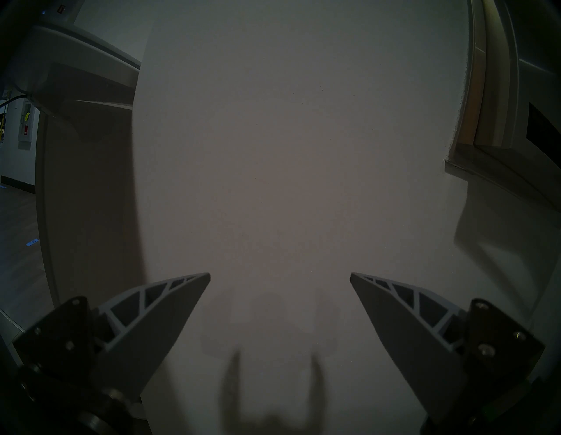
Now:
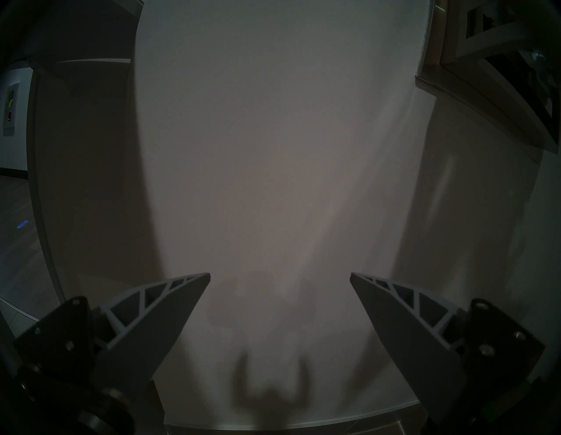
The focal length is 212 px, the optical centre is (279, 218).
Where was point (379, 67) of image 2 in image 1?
[405, 153]
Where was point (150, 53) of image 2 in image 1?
[149, 134]
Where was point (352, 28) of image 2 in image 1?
[377, 110]
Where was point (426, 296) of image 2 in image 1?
on the gripper
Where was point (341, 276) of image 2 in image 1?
[352, 364]
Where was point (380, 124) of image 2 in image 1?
[403, 215]
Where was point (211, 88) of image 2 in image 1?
[217, 179]
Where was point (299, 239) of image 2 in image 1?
[309, 331]
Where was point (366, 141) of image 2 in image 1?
[387, 234]
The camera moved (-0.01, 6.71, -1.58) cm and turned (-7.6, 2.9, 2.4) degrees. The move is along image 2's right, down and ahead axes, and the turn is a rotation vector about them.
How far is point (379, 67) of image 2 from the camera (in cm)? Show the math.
Same point in image 1: (405, 153)
Lens distortion: too large to triangulate
Estimated depth ~ 19.2 cm
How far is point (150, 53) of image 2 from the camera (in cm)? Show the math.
Same point in image 1: (149, 134)
Lens distortion: too large to triangulate
Estimated depth ~ 16.3 cm
